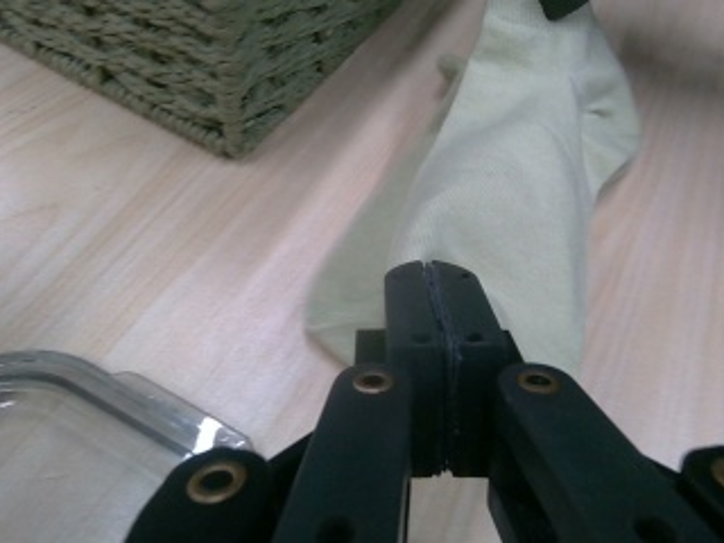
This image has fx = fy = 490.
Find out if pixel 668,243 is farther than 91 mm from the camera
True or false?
true
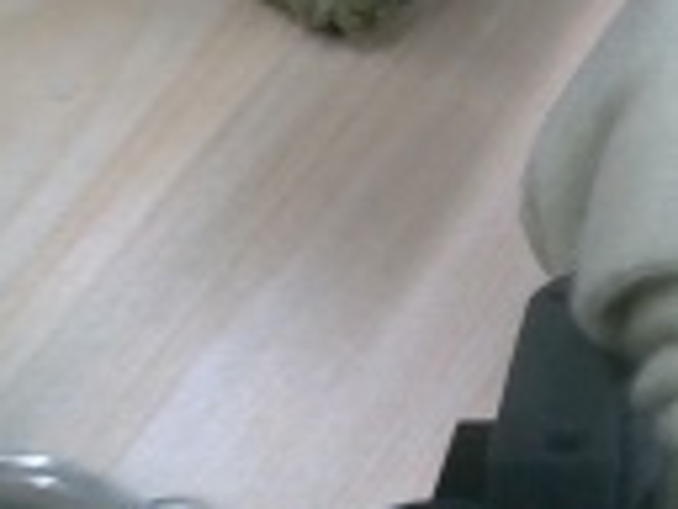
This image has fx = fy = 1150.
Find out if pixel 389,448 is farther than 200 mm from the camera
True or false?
false
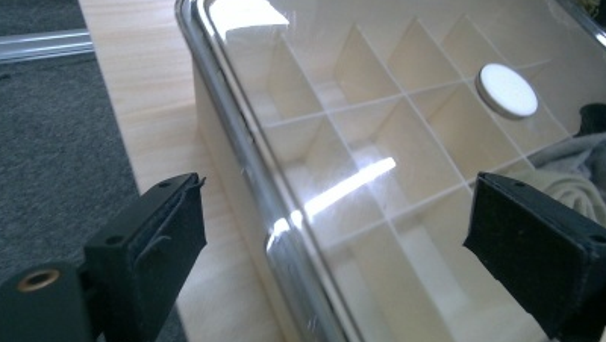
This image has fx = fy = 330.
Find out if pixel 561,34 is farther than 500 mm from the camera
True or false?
false
